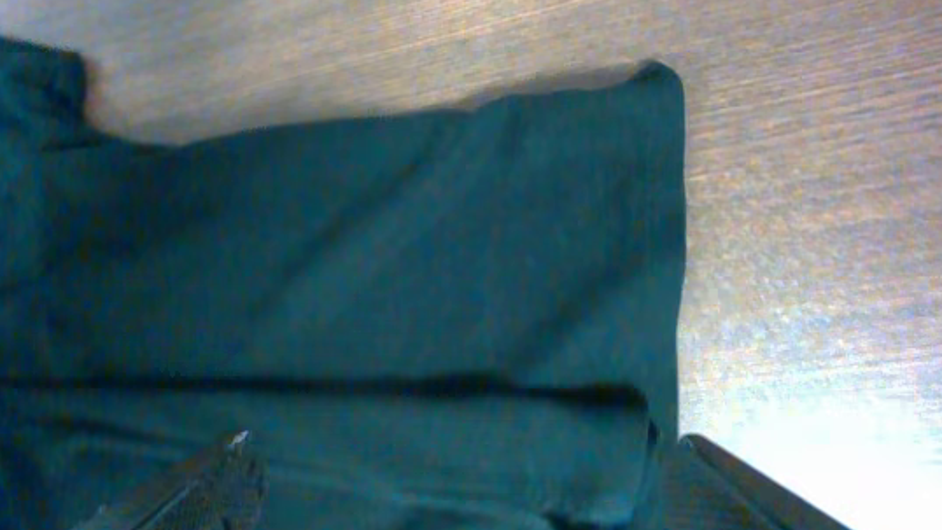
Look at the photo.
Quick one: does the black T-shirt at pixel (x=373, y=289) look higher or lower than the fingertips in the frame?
In the frame, the black T-shirt at pixel (x=373, y=289) appears higher than the fingertips.
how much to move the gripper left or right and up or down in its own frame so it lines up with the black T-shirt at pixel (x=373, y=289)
Go 4.9 cm left and 7.7 cm down.
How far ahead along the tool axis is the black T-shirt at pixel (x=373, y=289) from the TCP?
Still 20.5 cm.
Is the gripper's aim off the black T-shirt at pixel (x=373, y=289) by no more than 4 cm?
no
